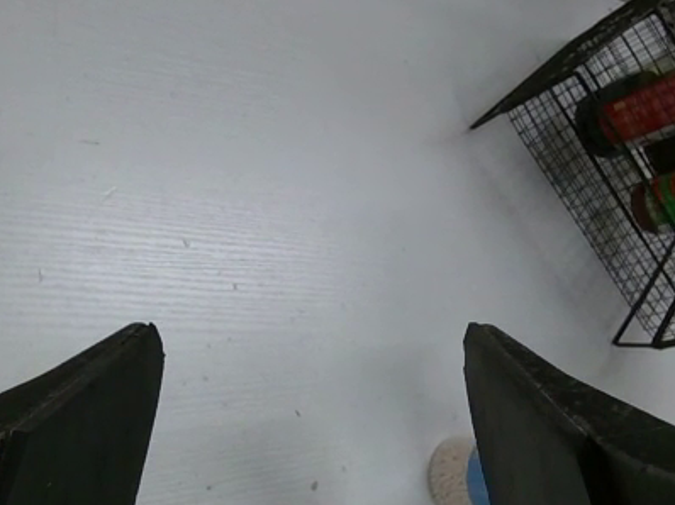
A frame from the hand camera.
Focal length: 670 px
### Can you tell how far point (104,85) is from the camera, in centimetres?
That's 41.5 cm.

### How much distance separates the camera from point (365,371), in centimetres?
46.5 cm or so.

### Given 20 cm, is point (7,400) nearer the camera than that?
yes

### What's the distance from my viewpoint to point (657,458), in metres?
The depth is 0.072 m.

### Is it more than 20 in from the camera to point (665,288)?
yes

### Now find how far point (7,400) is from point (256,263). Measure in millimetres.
Roughly 343 mm in a straight line.

